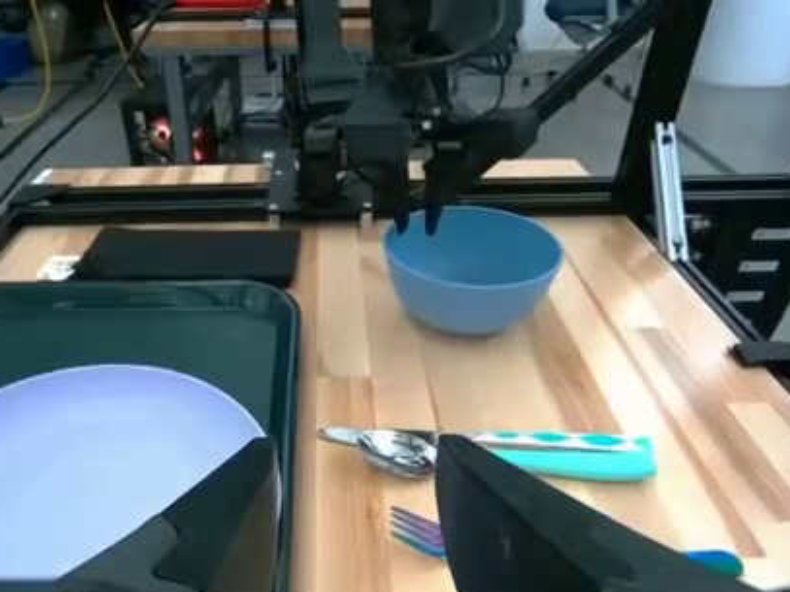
Query: left or right to line up w/ the plate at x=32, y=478?
Result: left
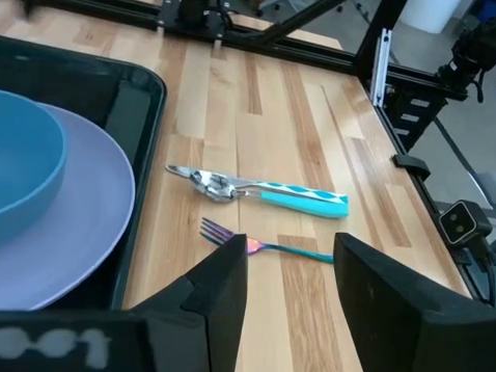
Query: left or right to line up w/ the tray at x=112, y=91?
Result: left
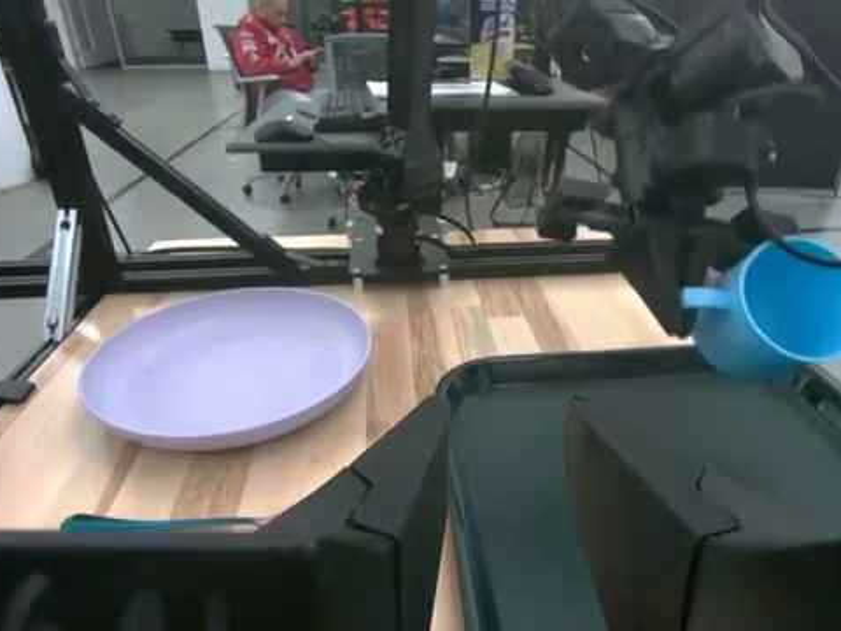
Query: left or right to line up w/ the cup?
Result: right
